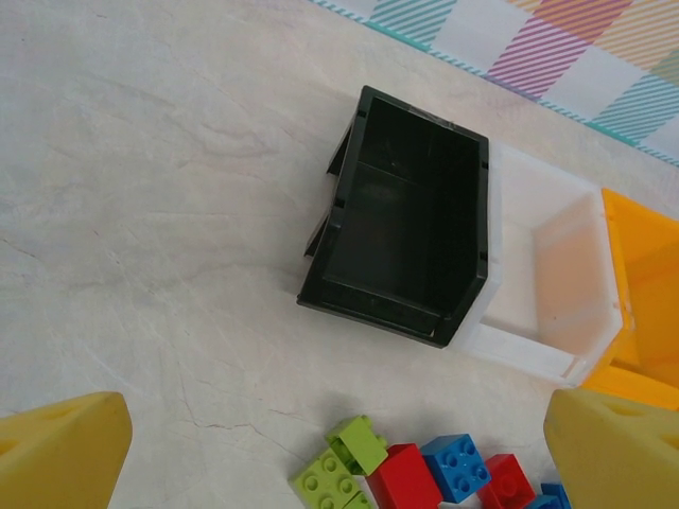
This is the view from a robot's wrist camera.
The black bin at [408, 217] sits 15.6 inches from the camera.
Of point [397, 252] and point [168, 489], nearest the camera position is point [168, 489].
Checking point [63, 20] against point [54, 267], the farther from the camera turns out to be point [63, 20].
Point [227, 301] sits 12.2 inches from the camera.
The range from the camera to point [498, 341] is 12.6 inches.
The depth at point [601, 337] is 12.8 inches.
